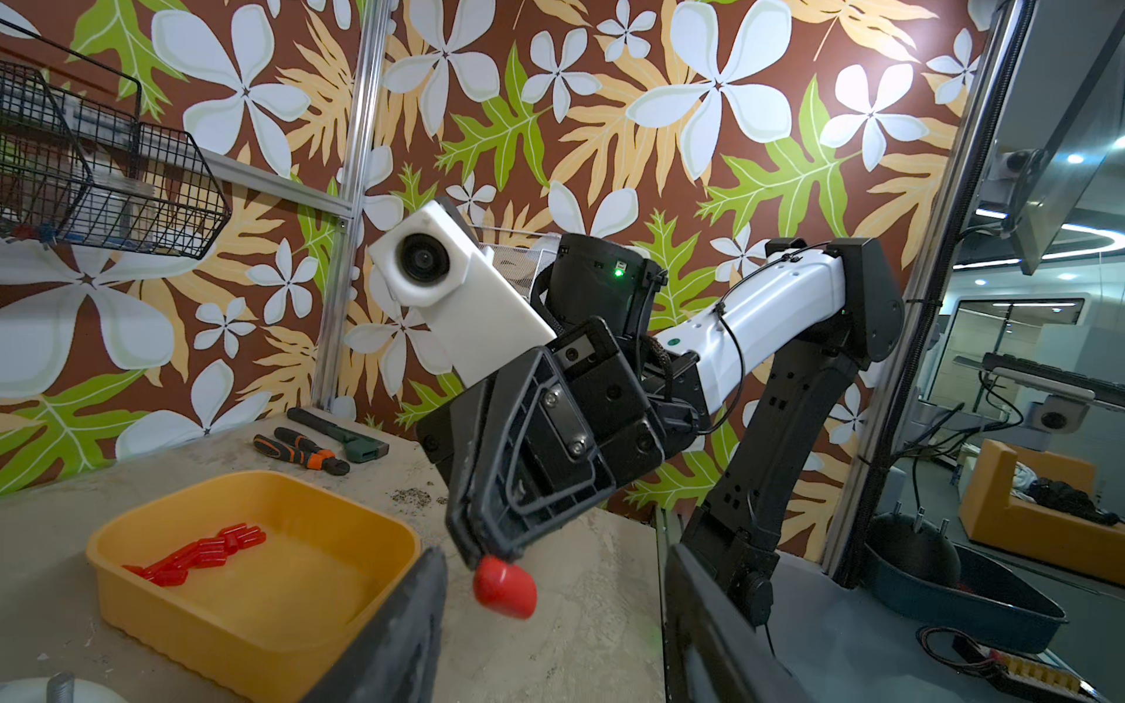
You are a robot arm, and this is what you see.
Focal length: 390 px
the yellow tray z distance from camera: 350 mm.
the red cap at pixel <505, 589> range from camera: 93 mm.
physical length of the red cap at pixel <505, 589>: 17 mm.
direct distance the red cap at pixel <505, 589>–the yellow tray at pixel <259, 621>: 401 mm.
